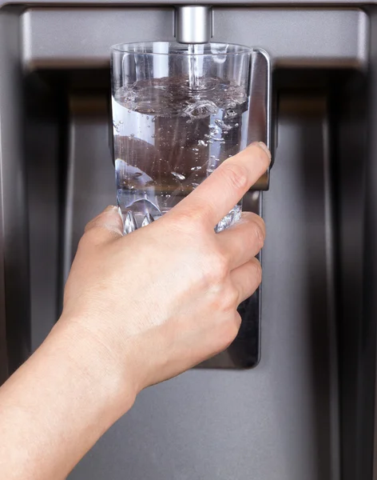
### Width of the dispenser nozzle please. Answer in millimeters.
~22 mm

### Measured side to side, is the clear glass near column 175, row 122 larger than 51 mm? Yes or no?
Yes

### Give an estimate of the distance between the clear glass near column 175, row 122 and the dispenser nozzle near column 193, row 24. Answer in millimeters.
~53 mm

